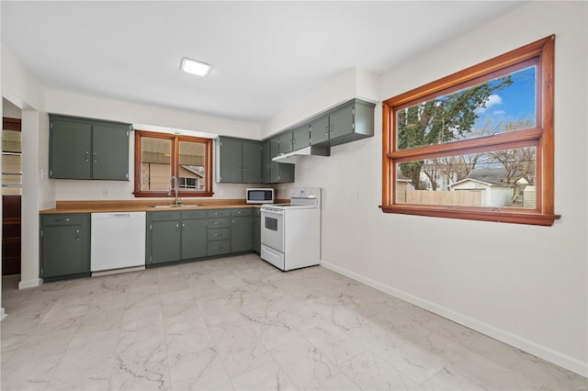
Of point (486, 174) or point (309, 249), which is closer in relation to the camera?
point (486, 174)

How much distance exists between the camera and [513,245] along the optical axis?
2.02 m

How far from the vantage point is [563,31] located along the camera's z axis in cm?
179

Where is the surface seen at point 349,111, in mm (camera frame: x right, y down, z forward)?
(667, -1009, 3094)

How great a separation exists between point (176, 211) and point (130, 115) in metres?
1.67

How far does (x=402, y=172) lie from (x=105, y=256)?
408cm

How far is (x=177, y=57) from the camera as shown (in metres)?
2.72

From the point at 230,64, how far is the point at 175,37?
2.06 ft

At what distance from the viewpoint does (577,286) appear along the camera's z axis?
5.63ft

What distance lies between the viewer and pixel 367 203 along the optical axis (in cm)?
327

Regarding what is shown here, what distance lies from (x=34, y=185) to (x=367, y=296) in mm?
4209

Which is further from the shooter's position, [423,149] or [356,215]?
[356,215]

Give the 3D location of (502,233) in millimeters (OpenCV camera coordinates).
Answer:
(1684, 308, 2086)

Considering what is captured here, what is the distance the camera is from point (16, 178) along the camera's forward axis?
3893mm

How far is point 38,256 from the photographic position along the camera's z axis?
3.22 meters

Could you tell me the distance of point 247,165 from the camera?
507 centimetres

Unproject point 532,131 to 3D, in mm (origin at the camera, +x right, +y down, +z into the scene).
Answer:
(1804, -483, 1951)

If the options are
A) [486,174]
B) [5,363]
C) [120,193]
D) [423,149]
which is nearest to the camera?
[5,363]

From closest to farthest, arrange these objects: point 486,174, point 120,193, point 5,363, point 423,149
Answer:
point 5,363 → point 486,174 → point 423,149 → point 120,193

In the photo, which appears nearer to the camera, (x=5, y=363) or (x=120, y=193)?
(x=5, y=363)

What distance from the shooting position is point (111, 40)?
2422 millimetres

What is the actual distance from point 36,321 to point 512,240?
411 cm

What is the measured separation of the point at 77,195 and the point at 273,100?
10.9ft
